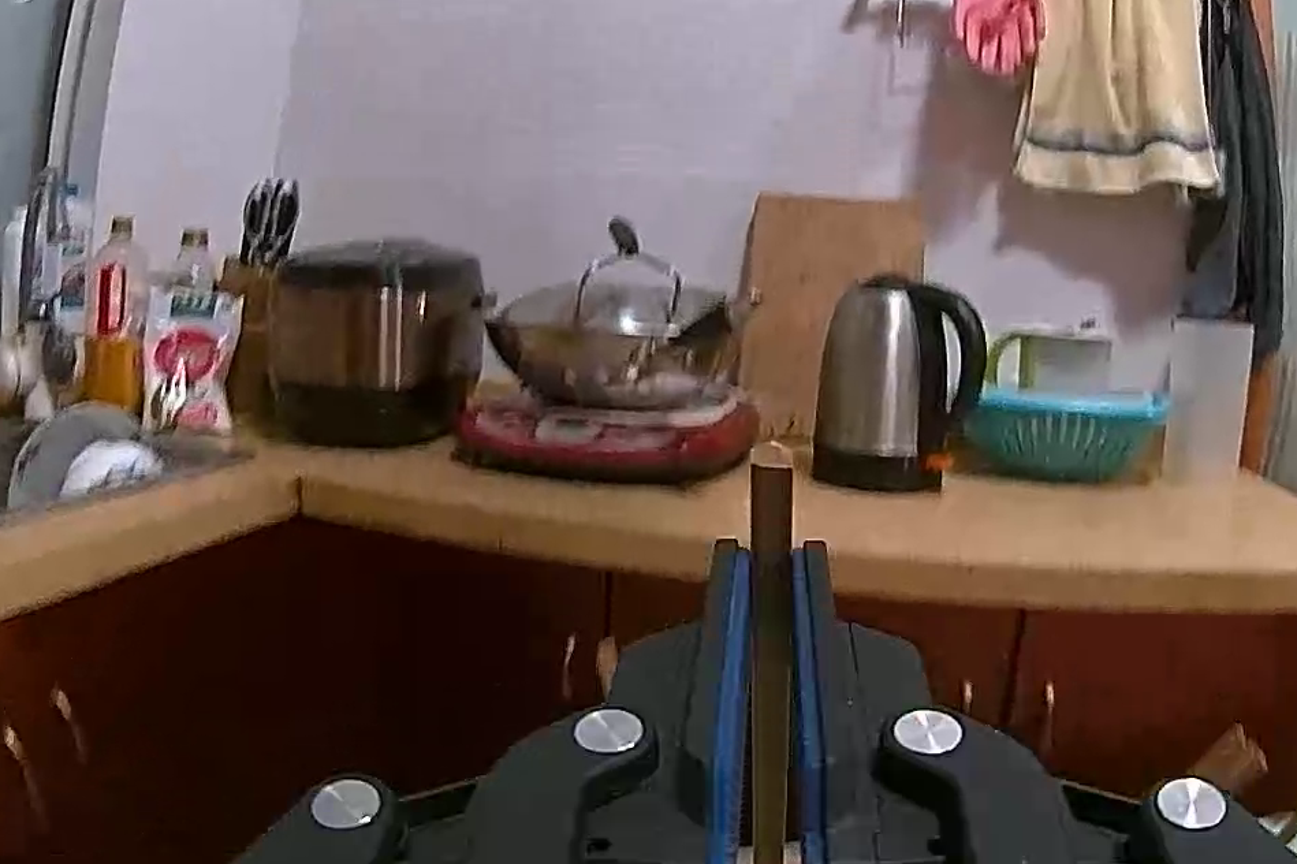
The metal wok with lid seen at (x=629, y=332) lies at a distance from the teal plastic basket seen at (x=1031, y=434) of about 18.8 inches.
